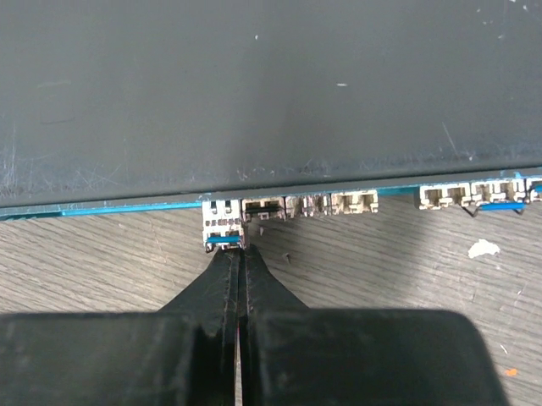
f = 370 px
Operator: Camera distance of the point at x=279, y=57? Roughly is fine.
Robot: It's 106 millimetres away.
Operator: From this vantage point, how far off is the point at x=338, y=86? Roughly is fine.
Robot: It's about 104 millimetres away.
Operator: I'm wondering how far the point at x=338, y=86 is from the point at x=19, y=289. Roughly is fine.
Robot: Looks like 170 millimetres.
Operator: Now find how far the point at x=472, y=167 is from the point at x=439, y=30. Roughly is fine.
Robot: Roughly 38 millimetres.
